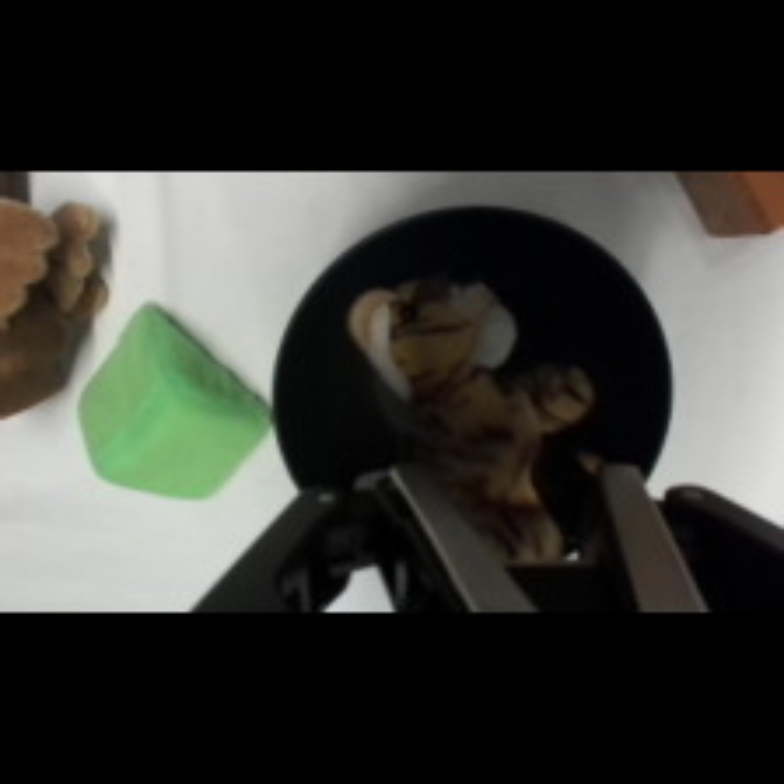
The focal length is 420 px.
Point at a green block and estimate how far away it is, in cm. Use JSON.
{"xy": [166, 404], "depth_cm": 21.4}
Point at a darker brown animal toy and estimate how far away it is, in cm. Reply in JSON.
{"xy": [50, 299], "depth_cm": 22.4}
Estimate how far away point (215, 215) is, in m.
0.232
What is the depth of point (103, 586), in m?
0.309
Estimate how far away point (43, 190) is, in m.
0.232
